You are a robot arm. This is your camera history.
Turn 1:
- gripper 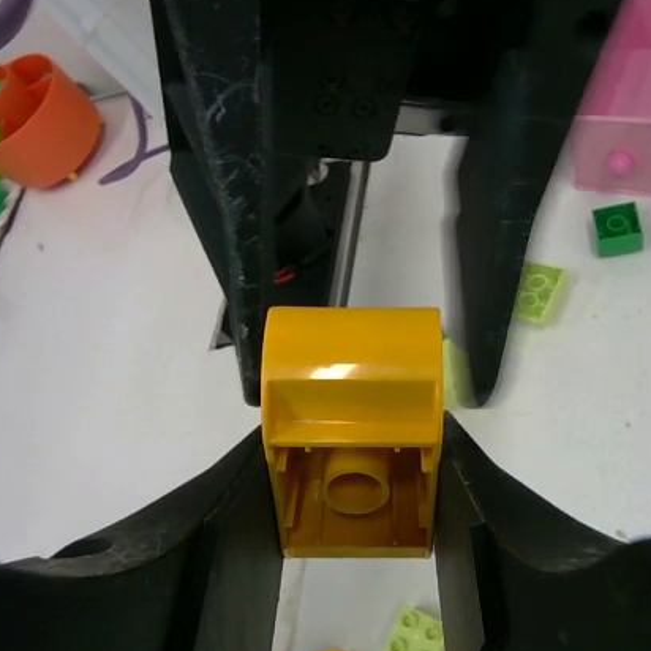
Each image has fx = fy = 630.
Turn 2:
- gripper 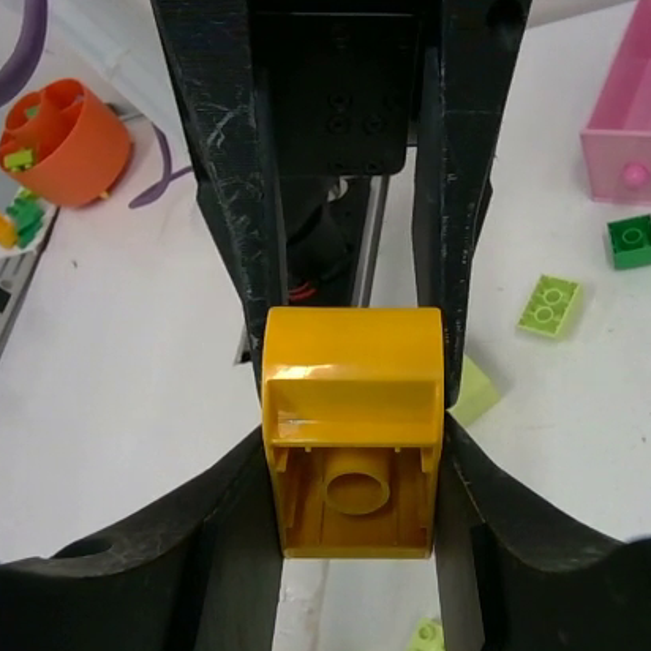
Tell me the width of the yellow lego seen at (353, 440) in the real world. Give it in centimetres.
Approximately 3.3 cm.

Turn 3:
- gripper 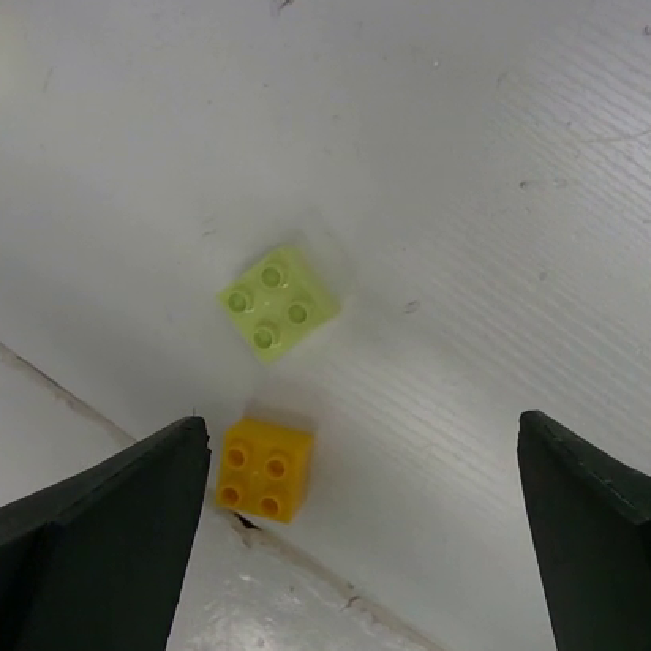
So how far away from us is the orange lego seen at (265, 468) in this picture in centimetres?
About 23.4 cm.

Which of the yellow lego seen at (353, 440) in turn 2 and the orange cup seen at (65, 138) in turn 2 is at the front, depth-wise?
Pretty sure it's the yellow lego.

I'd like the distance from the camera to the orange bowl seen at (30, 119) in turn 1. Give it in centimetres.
Somewhere near 71.1 cm.

